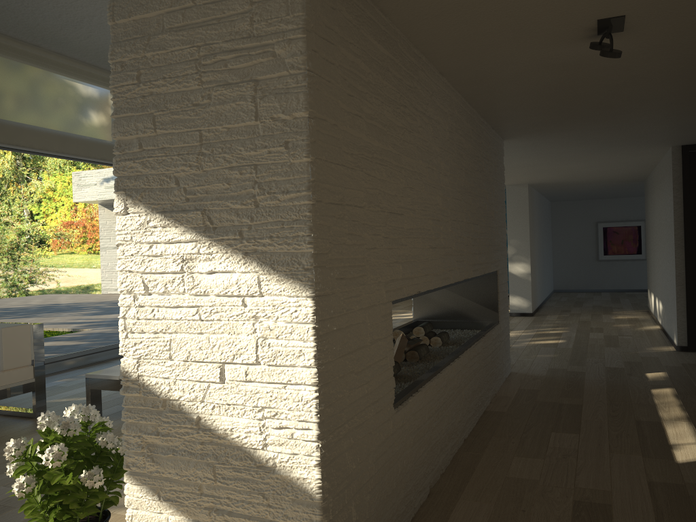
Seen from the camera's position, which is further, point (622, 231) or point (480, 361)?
point (622, 231)

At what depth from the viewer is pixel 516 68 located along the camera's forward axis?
300cm

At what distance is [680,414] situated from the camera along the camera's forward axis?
3.68 meters

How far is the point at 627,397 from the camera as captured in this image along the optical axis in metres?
4.12

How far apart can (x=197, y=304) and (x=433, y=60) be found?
171cm

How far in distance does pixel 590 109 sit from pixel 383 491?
2995mm

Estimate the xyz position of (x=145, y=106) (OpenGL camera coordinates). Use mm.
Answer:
(-622, 452, -1853)

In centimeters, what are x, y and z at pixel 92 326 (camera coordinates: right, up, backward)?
(-261, -75, -617)

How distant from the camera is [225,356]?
5.74ft

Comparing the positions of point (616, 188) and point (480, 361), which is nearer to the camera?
point (480, 361)

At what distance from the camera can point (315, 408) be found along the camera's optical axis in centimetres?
165

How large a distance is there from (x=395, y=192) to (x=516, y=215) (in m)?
6.98

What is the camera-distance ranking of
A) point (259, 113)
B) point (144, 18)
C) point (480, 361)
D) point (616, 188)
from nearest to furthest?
point (259, 113) → point (144, 18) → point (480, 361) → point (616, 188)

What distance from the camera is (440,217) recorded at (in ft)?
9.67

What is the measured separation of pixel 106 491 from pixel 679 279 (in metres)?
5.39

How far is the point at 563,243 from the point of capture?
12.9 m

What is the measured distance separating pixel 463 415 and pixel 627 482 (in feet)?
2.90

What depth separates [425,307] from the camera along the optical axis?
4.84m

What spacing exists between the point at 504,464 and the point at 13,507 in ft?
7.41

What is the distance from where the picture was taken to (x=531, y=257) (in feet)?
29.4

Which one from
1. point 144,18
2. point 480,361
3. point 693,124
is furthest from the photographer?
point 693,124

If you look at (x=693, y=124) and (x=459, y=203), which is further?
(x=693, y=124)

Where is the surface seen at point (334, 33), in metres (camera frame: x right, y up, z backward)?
(-0.04, 0.66, -1.81)
